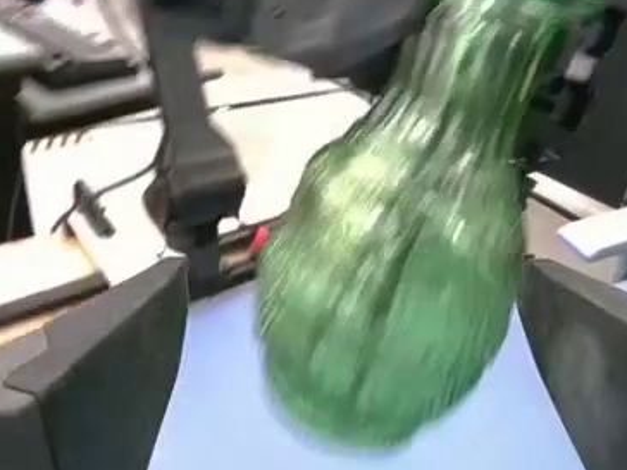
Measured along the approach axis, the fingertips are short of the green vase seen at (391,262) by 0.01 metres.
